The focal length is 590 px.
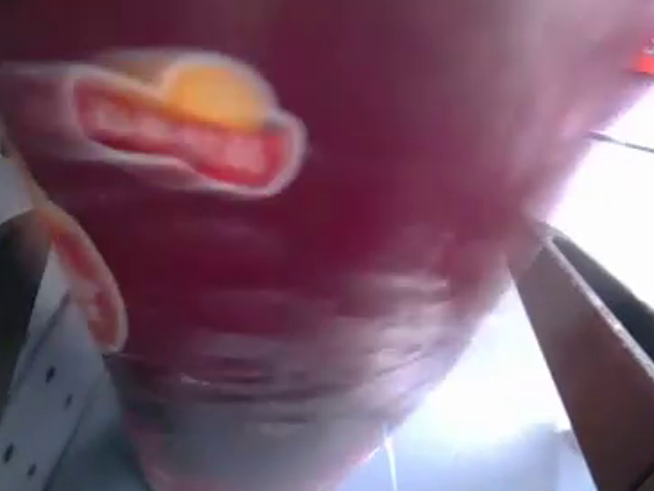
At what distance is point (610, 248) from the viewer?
0.264m

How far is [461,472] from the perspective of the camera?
19.6 cm

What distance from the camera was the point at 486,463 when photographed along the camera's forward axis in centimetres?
19.9

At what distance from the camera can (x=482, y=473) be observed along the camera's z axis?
19.7 cm

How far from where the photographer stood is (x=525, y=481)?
0.198 meters

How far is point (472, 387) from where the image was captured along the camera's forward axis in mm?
215
